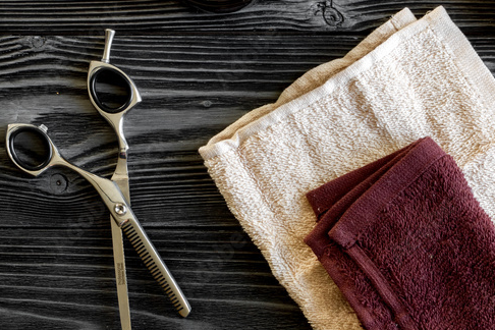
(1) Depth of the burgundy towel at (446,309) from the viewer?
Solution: Approximately 19.8 inches.
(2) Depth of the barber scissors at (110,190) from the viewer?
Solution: Approximately 20.9 inches.
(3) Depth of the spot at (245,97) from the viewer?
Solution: Approximately 21.5 inches.
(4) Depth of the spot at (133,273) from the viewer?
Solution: Approximately 21.4 inches.
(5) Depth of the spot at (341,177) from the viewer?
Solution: Approximately 20.0 inches.
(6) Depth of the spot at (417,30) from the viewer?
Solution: Approximately 20.9 inches.
